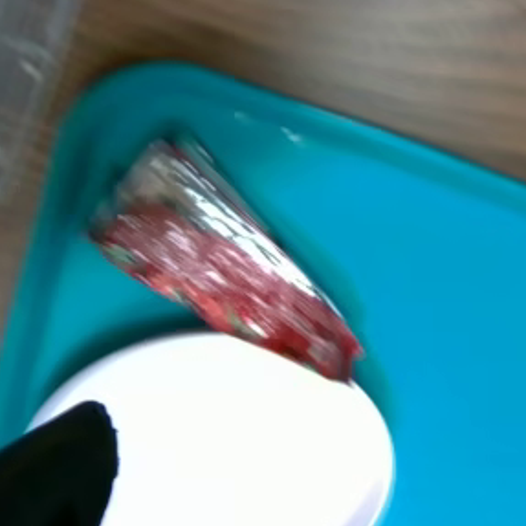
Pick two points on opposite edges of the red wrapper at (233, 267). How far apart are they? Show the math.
Real size ≈ 13.2 cm
Opposite edges: (123, 178), (352, 362)
Size in the image = √((352 - 123)² + (362 - 178)²) = 294 px
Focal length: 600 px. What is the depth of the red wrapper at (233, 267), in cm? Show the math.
Distance = focal length · real size / size in the image = 600 · 13.2 / 294 = 26.9 cm
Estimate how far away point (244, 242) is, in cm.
25.3
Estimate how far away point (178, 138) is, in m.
0.251
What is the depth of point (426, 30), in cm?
26.1
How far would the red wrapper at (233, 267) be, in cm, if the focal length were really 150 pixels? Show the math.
Distance = focal length · real size / size in the image = 150 · 13.2 / 294 = 6.7 cm
